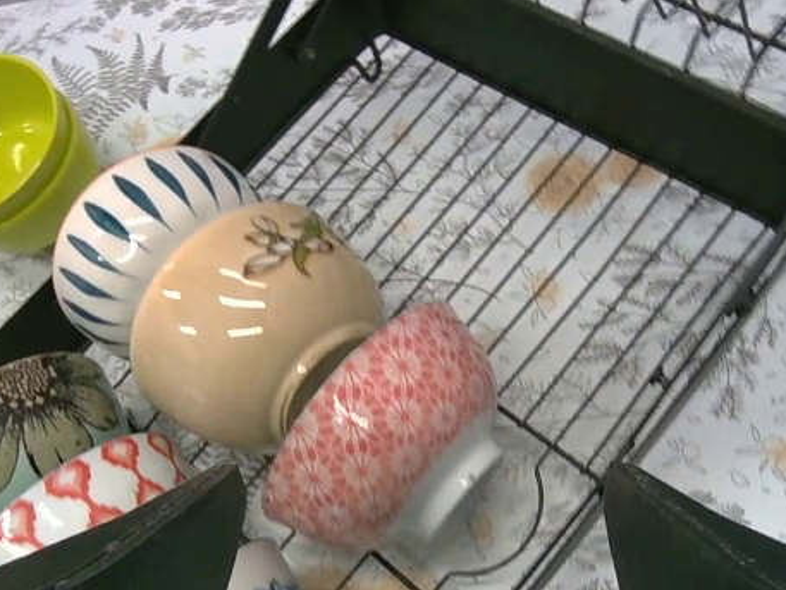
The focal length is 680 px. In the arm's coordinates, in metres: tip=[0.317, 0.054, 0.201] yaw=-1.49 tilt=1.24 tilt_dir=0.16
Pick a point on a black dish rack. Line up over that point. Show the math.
Black dish rack: pixel (503, 57)
Where the gripper would land: (515, 569)
Gap right in the picture ≈ 0.009 m
Gap up in the picture ≈ 0.277 m
Picture right, in the arm's axes = (cos(yaw), sin(yaw)) = (cos(-1.49), sin(-1.49)) = (0.081, -0.997)
Picture up, in the arm's axes = (-sin(yaw), cos(yaw)) = (0.997, 0.081)
Move = gap right · picture right + gap up · picture up = 0.009 · (0.081, -0.997) + 0.277 · (0.997, 0.081) = (0.277, 0.013) m
New position = tip + move = (0.317, 0.054) + (0.277, 0.013) = (0.594, 0.067) m
Distance to move = √(0.277² + 0.013²) = 0.277 m
Lined up already (within 0.02 m)? 0.277 ≥ 0.02, so no
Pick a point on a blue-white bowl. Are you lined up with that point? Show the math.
Blue-white bowl: pixel (150, 200)
Where the gripper would land: (515, 569)
Gap right in the picture ≈ -0.137 m
Gap up in the picture ≈ 0.145 m
Picture right, in the arm's axes = (cos(yaw), sin(yaw)) = (cos(-1.49), sin(-1.49)) = (0.081, -0.997)
Picture up, in the arm's axes = (-sin(yaw), cos(yaw)) = (0.997, 0.081)
Move = gap right · picture right + gap up · picture up = -0.137 · (0.081, -0.997) + 0.145 · (0.997, 0.081) = (0.133, 0.148) m
New position = tip + move = (0.317, 0.054) + (0.133, 0.148) = (0.450, 0.202) m
Distance to move = √(0.133² + 0.148²) = 0.199 m
Lined up (within 0.02 m)? 0.199 ≥ 0.02, so no
